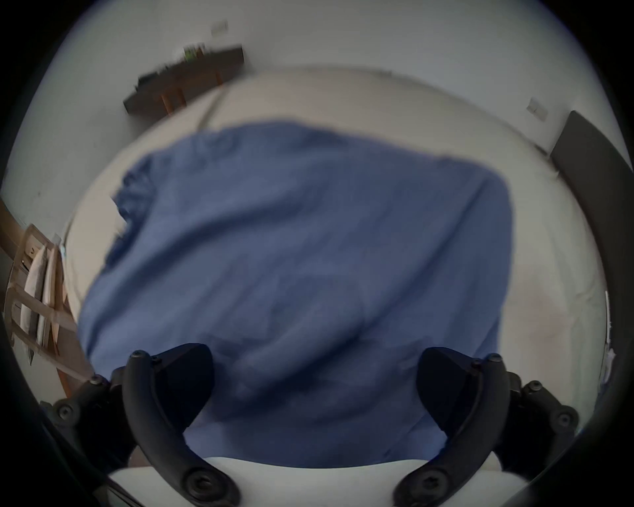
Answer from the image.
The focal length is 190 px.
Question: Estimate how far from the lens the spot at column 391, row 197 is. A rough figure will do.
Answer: Looks like 20 centimeters.

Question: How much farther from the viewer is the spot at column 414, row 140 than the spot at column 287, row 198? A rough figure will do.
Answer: It's 5 centimeters deeper.

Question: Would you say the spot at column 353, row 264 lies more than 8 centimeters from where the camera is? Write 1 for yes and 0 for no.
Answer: 1

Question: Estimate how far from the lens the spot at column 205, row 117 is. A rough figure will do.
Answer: Looks like 31 centimeters.

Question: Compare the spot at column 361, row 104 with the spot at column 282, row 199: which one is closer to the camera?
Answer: The spot at column 282, row 199 sits closer.

